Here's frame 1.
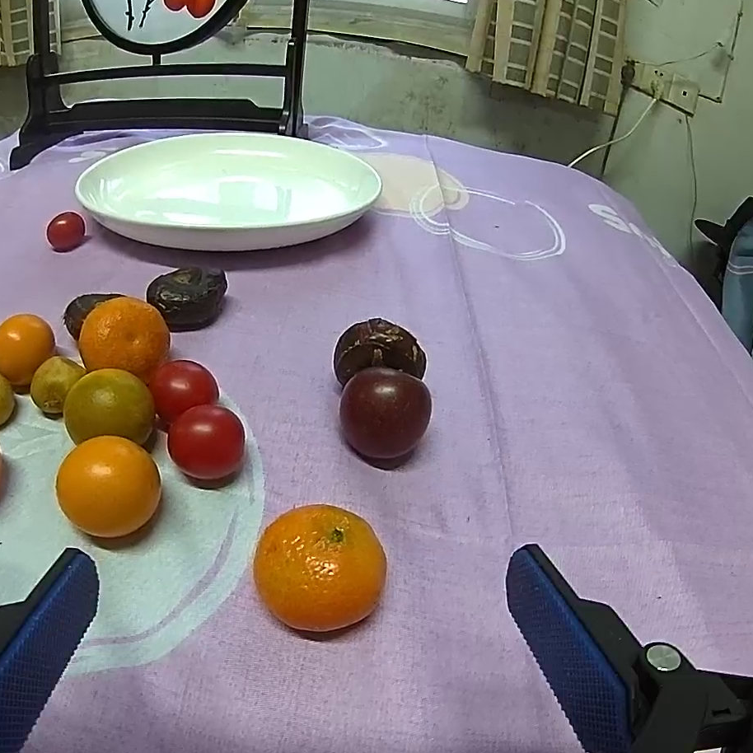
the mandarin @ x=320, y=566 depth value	14.7 cm
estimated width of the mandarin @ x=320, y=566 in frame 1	4.3 cm
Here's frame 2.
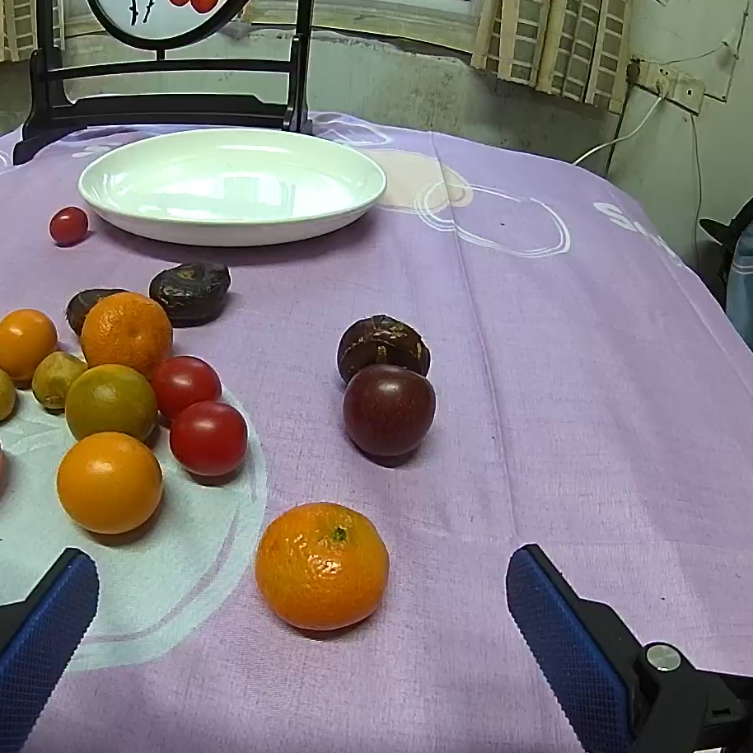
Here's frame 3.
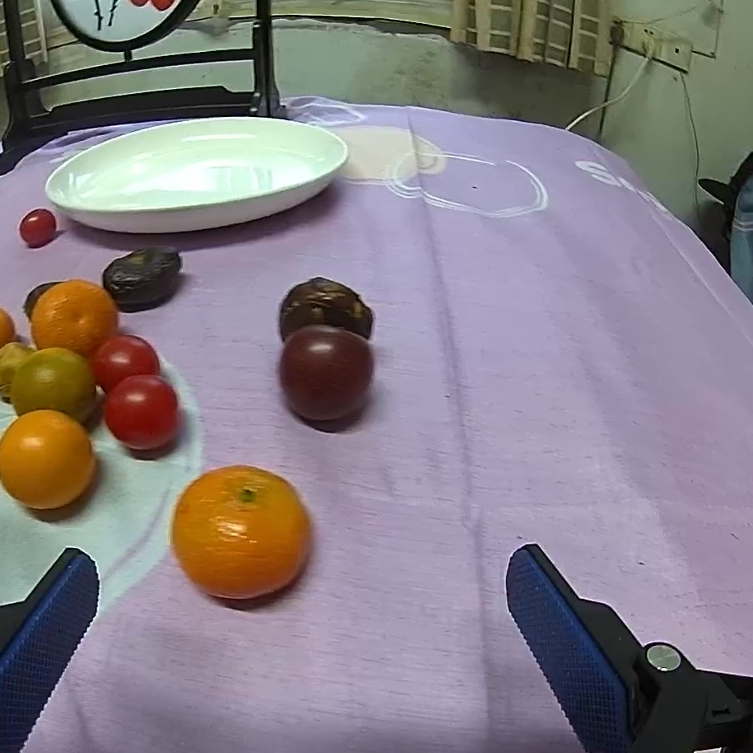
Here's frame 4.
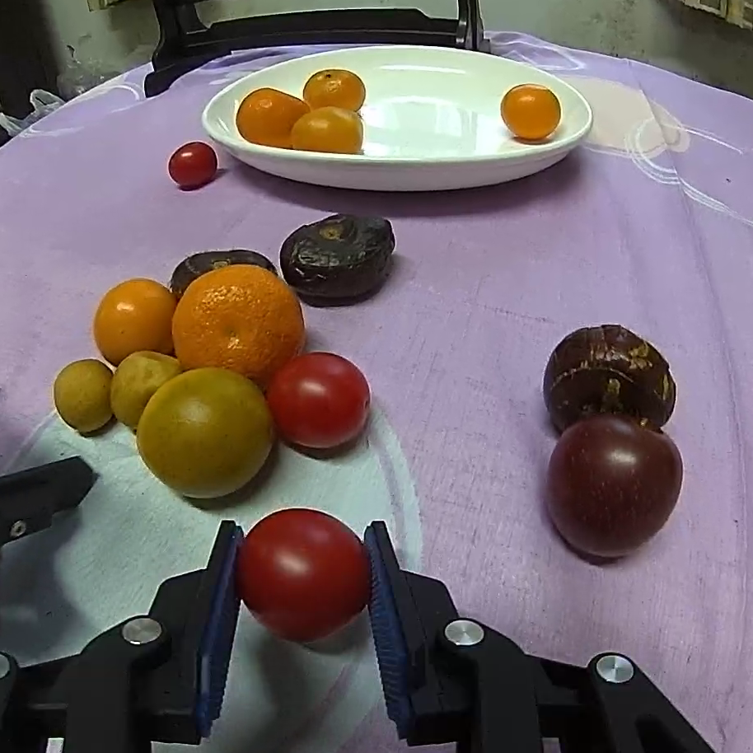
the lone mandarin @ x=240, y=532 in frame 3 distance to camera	14.1 cm
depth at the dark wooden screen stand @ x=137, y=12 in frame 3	42.9 cm
